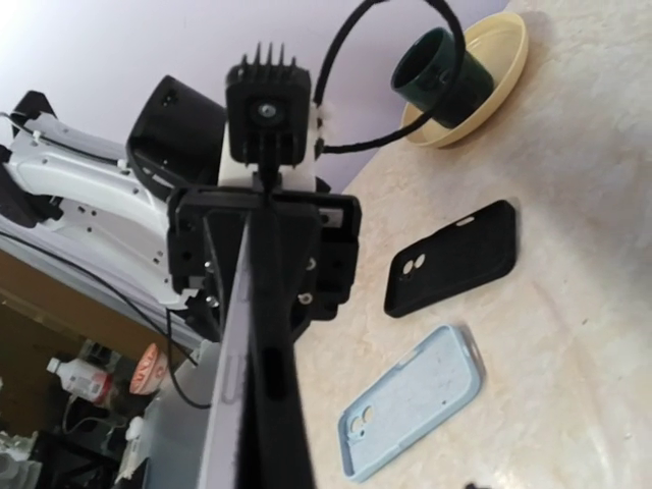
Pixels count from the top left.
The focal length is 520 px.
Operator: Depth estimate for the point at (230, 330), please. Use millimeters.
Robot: 147 mm.
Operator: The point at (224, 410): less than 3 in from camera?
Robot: No.
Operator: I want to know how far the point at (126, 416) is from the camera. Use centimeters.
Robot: 107.6 cm.
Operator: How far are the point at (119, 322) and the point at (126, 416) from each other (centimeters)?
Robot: 75.4 cm.
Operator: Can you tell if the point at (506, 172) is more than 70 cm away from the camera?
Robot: No.
